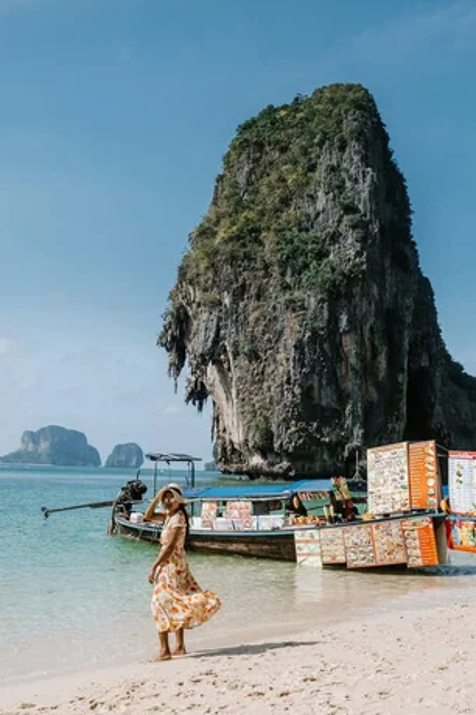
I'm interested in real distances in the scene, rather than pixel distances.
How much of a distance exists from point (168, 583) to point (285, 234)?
43912 mm

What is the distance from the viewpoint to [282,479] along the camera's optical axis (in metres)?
47.3

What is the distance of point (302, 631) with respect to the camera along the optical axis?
354 inches

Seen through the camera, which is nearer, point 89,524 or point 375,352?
point 89,524

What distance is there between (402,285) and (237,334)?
12730 millimetres

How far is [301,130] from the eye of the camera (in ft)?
183

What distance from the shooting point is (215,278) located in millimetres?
51027

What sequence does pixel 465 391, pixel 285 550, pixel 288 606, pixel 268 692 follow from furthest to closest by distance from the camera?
pixel 465 391 > pixel 285 550 > pixel 288 606 > pixel 268 692

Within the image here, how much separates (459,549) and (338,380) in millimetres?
33087

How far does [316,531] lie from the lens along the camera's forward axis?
15359 mm

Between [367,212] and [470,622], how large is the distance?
43.0 m

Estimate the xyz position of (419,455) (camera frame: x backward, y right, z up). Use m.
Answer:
(-13.81, 3.53, -1.90)

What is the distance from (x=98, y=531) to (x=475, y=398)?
47.9 metres

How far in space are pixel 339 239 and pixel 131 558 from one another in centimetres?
3514

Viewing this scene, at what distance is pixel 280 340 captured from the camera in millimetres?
47727

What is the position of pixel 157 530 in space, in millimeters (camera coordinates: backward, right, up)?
(-19664, -2196, -4739)

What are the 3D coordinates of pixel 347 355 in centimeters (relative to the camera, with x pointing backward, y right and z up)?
(-4718, 728, 11)

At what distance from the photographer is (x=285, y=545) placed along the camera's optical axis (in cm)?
1630

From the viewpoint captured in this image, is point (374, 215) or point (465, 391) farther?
point (465, 391)

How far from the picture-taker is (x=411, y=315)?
2051 inches

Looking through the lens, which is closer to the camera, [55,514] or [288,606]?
[288,606]

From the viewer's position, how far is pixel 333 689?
17.5 ft

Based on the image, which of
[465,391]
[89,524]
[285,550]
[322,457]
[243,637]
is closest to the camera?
[243,637]
